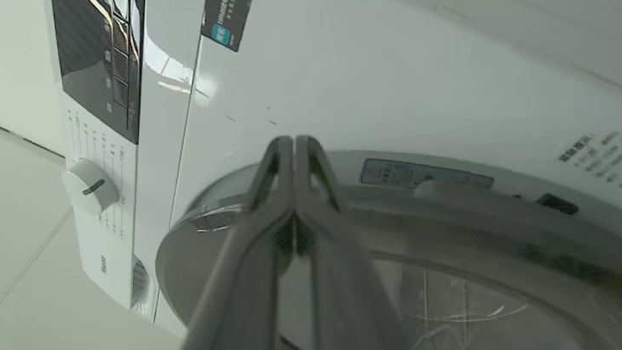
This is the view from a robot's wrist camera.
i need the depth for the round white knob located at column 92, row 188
39.7 cm
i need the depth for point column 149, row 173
36.6 cm
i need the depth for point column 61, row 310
123.7 cm
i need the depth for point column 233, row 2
22.0 cm
